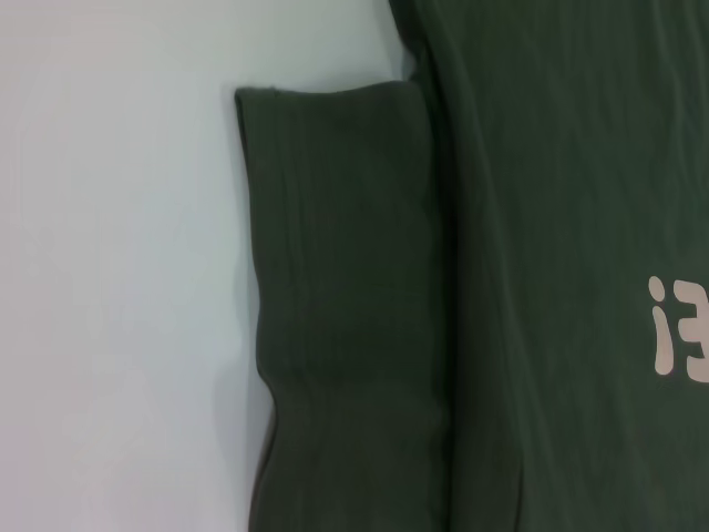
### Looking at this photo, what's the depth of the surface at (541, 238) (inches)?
I'd estimate 12.0 in.

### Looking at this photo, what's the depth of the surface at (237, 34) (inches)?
I'd estimate 9.6 in.

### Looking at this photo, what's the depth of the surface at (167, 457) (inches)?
I'd estimate 7.8 in.

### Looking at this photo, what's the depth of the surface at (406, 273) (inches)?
I'd estimate 10.2 in.

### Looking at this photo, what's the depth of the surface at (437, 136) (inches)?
I'd estimate 11.0 in.

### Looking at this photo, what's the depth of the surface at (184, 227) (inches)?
I'd estimate 8.6 in.

